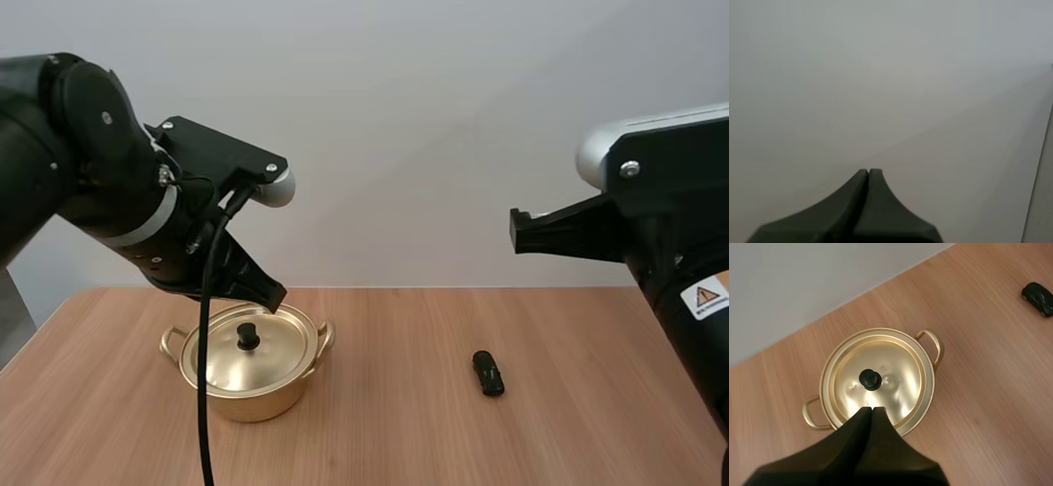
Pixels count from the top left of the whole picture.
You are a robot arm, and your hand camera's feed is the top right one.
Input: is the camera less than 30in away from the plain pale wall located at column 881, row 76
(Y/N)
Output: Y
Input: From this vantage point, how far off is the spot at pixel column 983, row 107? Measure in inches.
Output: 18.3in
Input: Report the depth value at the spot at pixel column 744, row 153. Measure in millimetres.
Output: 415mm
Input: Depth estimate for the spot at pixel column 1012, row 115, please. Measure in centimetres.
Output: 47.5cm
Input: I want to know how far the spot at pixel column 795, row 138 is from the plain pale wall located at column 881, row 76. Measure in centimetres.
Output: 23.2cm
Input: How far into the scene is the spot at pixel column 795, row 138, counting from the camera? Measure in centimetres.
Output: 42.4cm
